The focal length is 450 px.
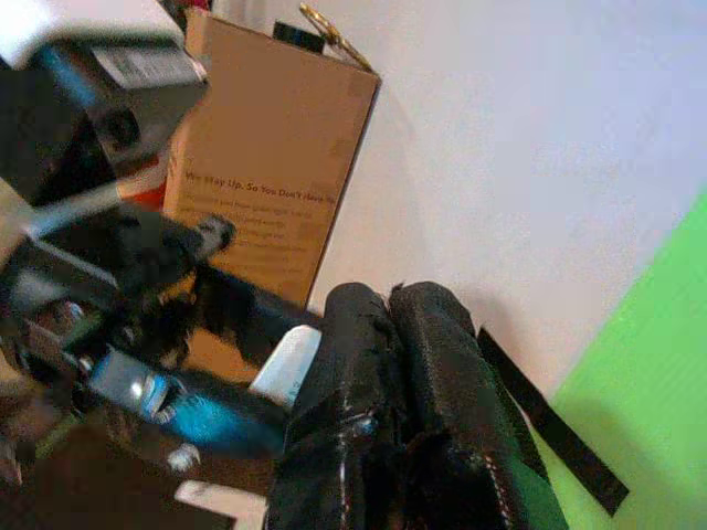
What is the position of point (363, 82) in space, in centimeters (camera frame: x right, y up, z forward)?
(1.3, 18.4, 46.1)

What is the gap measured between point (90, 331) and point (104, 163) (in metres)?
0.043

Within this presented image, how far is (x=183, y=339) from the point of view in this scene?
159 mm

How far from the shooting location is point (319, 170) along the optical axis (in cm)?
48.8

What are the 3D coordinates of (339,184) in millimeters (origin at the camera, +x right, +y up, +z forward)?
(-13, 84, 504)

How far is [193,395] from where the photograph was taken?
9.8 cm

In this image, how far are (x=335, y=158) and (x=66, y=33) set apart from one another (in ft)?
1.312

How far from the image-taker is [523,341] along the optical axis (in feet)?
0.902

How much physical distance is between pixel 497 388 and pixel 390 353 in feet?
0.061

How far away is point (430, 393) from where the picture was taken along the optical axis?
63 millimetres

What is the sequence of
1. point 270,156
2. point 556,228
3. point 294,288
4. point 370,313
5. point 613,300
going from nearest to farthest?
point 370,313
point 613,300
point 556,228
point 270,156
point 294,288

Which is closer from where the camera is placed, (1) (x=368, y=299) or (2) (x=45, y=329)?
(1) (x=368, y=299)

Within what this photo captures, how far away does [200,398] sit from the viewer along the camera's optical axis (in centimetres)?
9.8

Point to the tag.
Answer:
[285, 364]

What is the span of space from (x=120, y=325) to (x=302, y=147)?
0.379 meters

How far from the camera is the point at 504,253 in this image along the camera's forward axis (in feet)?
0.973

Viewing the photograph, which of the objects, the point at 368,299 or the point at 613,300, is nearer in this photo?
the point at 368,299

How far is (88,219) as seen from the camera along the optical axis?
0.450ft
